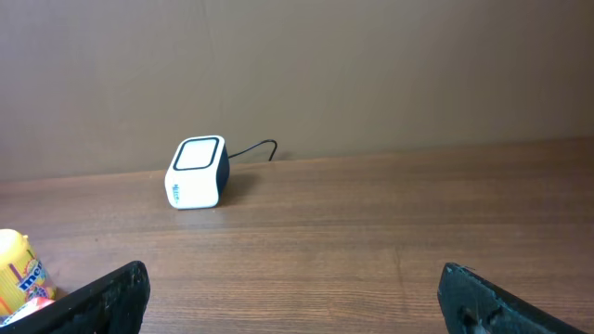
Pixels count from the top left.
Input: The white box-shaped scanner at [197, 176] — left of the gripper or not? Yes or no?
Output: Yes
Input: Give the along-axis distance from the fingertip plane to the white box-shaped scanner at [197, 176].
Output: 36 centimeters
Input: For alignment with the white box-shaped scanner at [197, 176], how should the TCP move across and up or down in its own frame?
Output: Left: 16 centimeters and down: 15 centimeters
